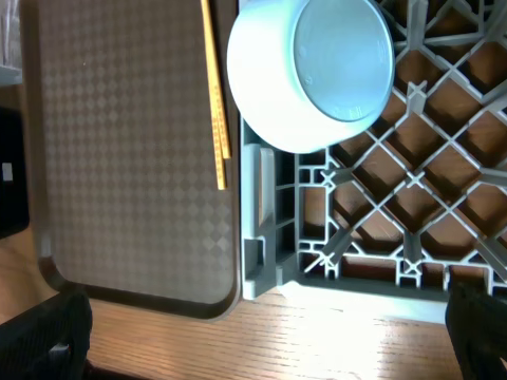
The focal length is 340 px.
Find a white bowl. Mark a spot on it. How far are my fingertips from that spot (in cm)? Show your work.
Where the fingertips would meet: at (271, 313), depth ≈ 9.5 cm
White bowl: at (310, 57), depth ≈ 19.3 cm
Forward = object depth - fingertip depth = 19.3 - 9.5 = 9.8 cm
Right of the fingertips ≈ 2.1 cm
Down from the fingertips ≈ -10.9 cm
Distance = √(forward² + right² + down²) = √(9.8² + 2.1² + (-10.9)²) = 14.8 cm
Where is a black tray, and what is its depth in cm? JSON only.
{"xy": [135, 225], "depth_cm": 39.7}
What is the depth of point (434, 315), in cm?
26.4
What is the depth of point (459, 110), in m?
0.27
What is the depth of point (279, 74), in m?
0.20
